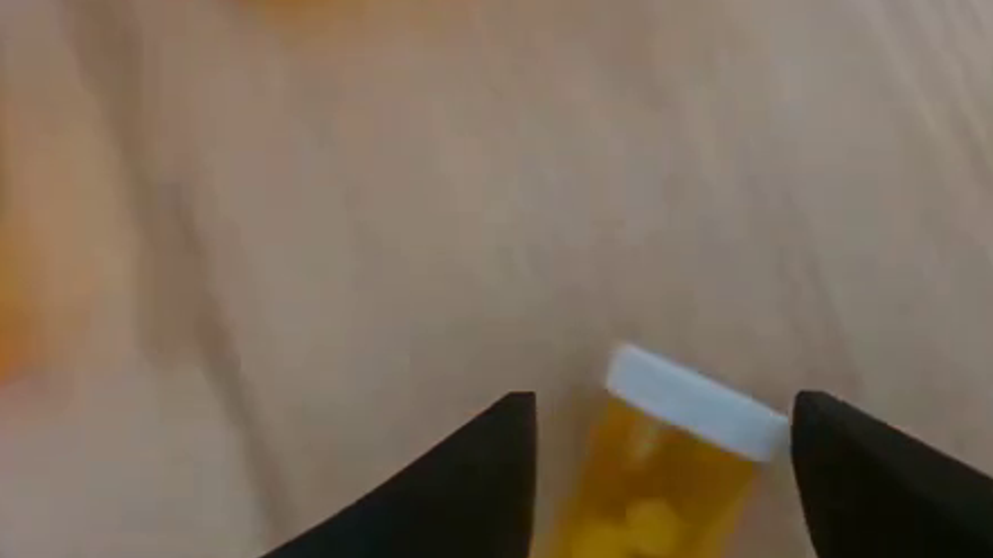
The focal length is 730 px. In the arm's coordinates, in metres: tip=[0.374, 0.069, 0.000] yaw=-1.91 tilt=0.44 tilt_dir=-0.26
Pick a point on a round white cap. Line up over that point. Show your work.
Round white cap: at (672, 392)
Going straight down, the gripper lands at: (664, 417)
Gap right in the picture ≈ 0.000 m
Gap up in the picture ≈ 0.004 m
Picture right, in the arm's axes = (cos(yaw), sin(yaw)) = (cos(-1.91), sin(-1.91)) = (-0.333, -0.943)
Picture up, in the arm's axes = (-sin(yaw), cos(yaw)) = (0.943, -0.333)
Move = gap right · picture right + gap up · picture up = 0.000 · (-0.333, -0.943) + 0.004 · (0.943, -0.333) = (0.004, -0.001) m
Target = tip + move = (0.374, 0.069) + (0.004, -0.001) = (0.378, 0.068) m
Distance to move = √(0.004² + (-0.001)²) = 0.004 m
Lined up before moving (within 0.02 m)? 0.004 < 0.02, so yes
